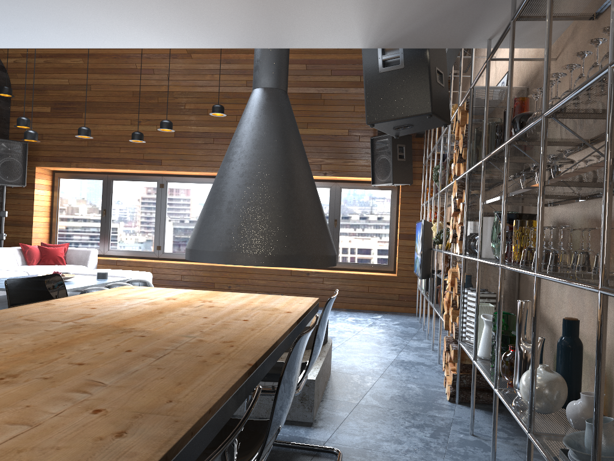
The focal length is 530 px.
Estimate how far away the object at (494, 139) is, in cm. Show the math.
Edge pixels: (490, 122), (489, 154)
True span ≈ 19.4 cm
Span in pixels = √((490 - 489)² + (154 - 122)²) = 32 px
Distance = focal length × true span / span in pixels = 530 × 19.4 / 32 = 321.3 cm
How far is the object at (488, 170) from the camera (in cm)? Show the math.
Edge pixels: (467, 169), (502, 174)
True span ≈ 25.9 cm
Span in pixels = √((502 - 467)² + (174 - 169)²) = 35 px
Distance = focal length × true span / span in pixels = 530 × 25.9 / 35 = 392.2 cm
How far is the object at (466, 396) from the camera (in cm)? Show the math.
Edge pixels: (446, 393), (493, 398)
True span ≈ 32.3 cm
Span in pixels = √((493 - 446)² + (398 - 393)²) = 47 px
Distance = focal length × true span / span in pixels = 530 × 32.3 / 47 = 364.2 cm
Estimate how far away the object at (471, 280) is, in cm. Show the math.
Edge pixels: (449, 279), (498, 279)
True span ≈ 34.3 cm
Span in pixels = 498 - 449 = 49 px
Distance = focal length × true span / span in pixels = 530 × 34.3 / 49 = 371.0 cm
